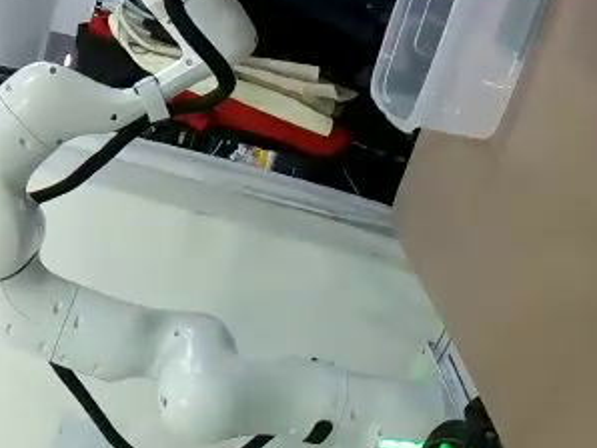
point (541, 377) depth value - 55.7 centimetres
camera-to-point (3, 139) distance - 80.3 centimetres
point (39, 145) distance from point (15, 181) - 5.2 centimetres
